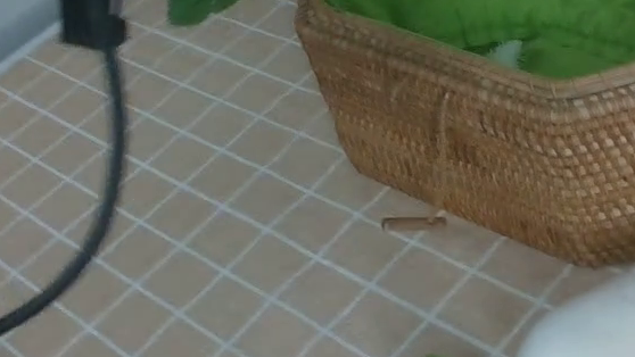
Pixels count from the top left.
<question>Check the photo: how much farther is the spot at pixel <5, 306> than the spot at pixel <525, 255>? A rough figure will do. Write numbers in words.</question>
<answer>One hundred twenty-nine millimetres</answer>
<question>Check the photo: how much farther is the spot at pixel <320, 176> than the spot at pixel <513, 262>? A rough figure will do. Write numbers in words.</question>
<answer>One hundred eighteen millimetres</answer>
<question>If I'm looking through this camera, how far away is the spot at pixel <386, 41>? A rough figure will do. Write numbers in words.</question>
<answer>Five hundred seventy-three millimetres</answer>
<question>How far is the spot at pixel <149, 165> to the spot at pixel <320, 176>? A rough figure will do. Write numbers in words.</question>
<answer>One hundred fifty-one millimetres</answer>
